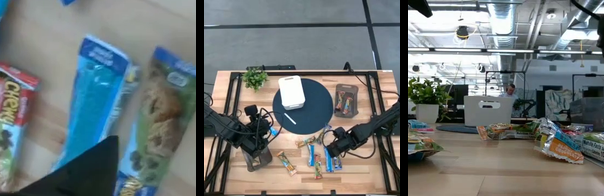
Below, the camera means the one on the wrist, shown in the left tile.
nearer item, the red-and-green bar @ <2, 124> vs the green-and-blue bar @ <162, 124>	green-and-blue bar
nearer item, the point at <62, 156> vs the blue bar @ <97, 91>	blue bar @ <97, 91>
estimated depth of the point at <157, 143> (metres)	0.14
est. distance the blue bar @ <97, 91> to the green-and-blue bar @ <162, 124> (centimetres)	5
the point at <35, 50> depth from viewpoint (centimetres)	18
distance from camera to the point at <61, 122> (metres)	0.19
